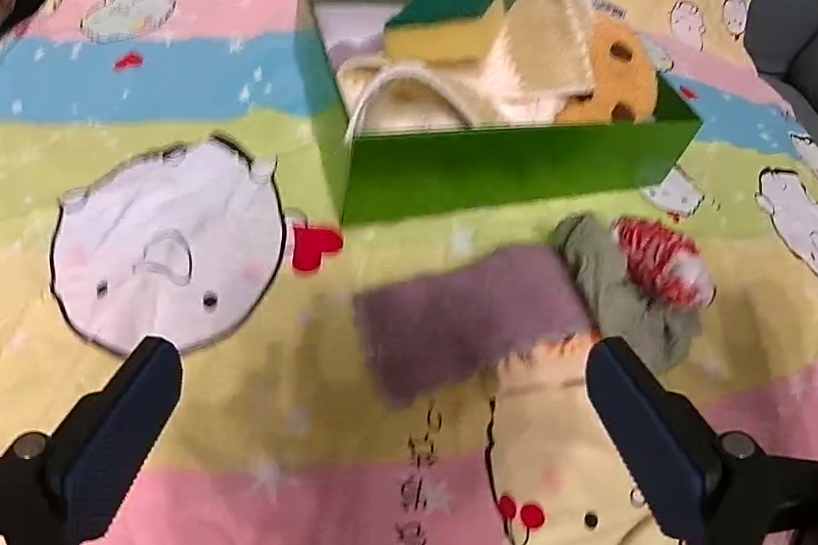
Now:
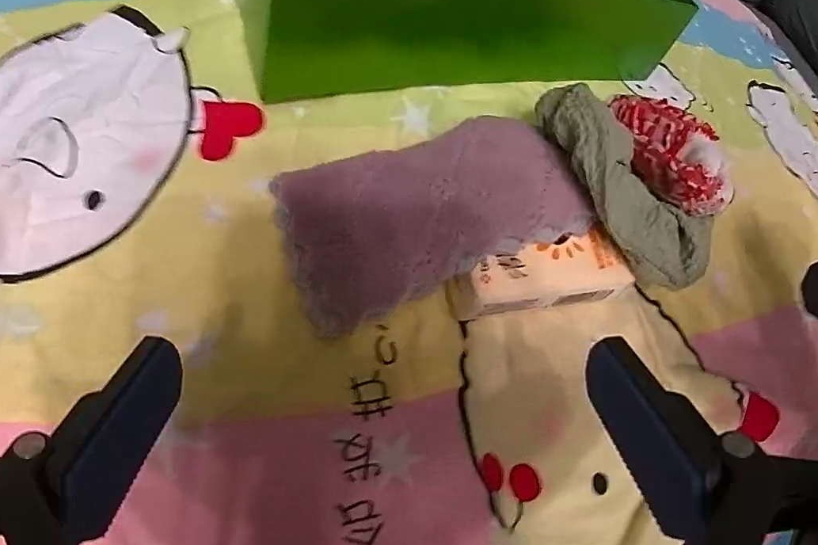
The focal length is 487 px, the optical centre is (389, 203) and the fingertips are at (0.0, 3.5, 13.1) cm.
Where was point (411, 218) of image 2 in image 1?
[455, 324]
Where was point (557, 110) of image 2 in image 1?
[568, 239]
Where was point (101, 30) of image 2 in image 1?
[202, 156]
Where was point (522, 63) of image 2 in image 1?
[550, 184]
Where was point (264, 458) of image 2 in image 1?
[342, 492]
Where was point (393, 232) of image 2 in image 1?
[441, 334]
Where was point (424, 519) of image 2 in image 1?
[456, 537]
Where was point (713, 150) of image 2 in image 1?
[691, 265]
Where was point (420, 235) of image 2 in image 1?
[462, 336]
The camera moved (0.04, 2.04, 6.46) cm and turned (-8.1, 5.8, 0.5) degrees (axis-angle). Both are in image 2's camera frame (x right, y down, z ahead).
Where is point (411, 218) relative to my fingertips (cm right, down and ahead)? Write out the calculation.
Same point in image 1: (455, 324)
Lens distortion: too large to triangulate
Estimated depth ~ 16.9 cm
Right of the camera = (x - centre x) * depth / focal length = (411 - 389) * 16.9 / 487 = 0.8 cm
Down from the camera = (y - centre y) * depth / focal length = (218 - 203) * 16.9 / 487 = 0.5 cm
Offset = (right, down, depth) - fingertips = (0.8, 0.5, 16.9) - (0.0, 3.5, 13.1) = (0.8, -3.0, 3.8) cm
Between the fingers? no
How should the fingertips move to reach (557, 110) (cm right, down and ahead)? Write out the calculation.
Same point in image 1: (568, 239)
Lens distortion: too large to triangulate
Estimated depth ~ 18.8 cm
Right of the camera ~ 6.8 cm
Down from the camera ~ -3.8 cm
Offset = (right, down, depth) - fingertips = (6.8, -3.8, 18.8) - (0.0, 3.5, 13.1) = (6.8, -7.3, 5.7) cm
Between the fingers? no
